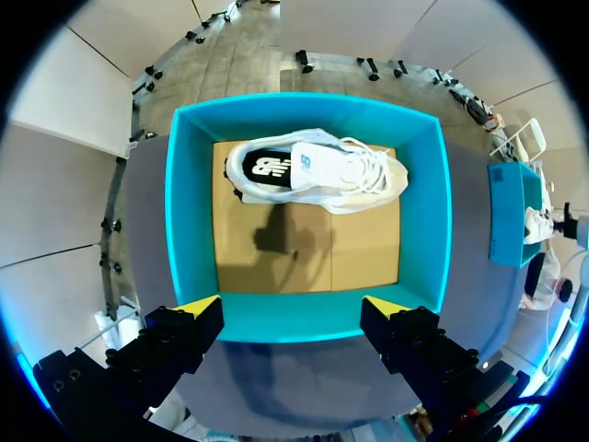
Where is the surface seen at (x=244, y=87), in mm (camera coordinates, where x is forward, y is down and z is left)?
(1061, -950, 334)

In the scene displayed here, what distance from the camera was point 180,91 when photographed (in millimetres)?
1045

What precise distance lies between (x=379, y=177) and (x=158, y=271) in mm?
450

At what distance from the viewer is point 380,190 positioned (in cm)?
26.8

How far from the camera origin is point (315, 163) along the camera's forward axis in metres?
0.236

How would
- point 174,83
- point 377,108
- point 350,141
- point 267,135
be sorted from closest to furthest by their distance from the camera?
point 377,108 → point 350,141 → point 267,135 → point 174,83

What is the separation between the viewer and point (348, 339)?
0.362 meters

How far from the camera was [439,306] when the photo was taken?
0.717 feet

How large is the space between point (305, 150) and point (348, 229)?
17.2cm

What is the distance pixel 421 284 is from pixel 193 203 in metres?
0.389

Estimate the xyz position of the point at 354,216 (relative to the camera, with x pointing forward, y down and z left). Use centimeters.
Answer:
(34.2, -1.5, -11.2)

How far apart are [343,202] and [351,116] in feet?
0.421

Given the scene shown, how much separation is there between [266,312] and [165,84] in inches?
71.99

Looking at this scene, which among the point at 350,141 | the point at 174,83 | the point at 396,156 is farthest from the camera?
the point at 174,83

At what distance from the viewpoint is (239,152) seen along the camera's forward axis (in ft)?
0.689

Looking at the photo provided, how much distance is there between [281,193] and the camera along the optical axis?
24.4cm

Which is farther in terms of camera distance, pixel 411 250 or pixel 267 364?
pixel 267 364

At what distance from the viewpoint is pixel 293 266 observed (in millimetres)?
342

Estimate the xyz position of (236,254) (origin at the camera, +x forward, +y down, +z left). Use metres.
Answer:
(0.336, 0.052, 0.102)

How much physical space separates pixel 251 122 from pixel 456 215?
0.494 m

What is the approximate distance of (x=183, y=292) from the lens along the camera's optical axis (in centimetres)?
20.8

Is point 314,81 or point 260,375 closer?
point 260,375

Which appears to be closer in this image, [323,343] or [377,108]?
[377,108]
